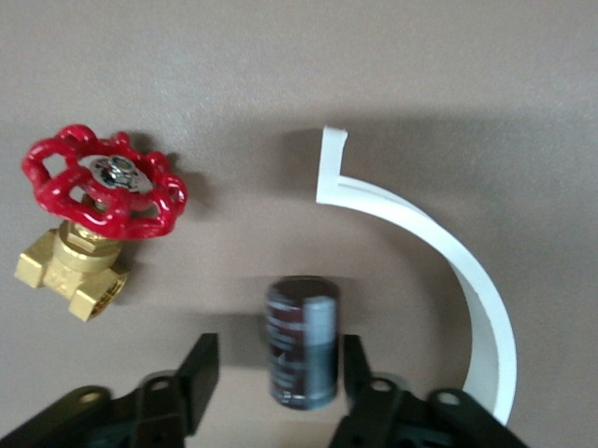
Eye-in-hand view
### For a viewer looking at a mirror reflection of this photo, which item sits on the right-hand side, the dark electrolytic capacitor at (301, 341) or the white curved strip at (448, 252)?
The dark electrolytic capacitor

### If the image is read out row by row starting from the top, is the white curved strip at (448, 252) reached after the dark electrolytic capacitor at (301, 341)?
No

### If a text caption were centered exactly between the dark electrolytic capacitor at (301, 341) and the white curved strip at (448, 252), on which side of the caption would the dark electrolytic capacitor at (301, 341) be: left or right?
Left

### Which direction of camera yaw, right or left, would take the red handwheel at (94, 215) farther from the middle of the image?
Right

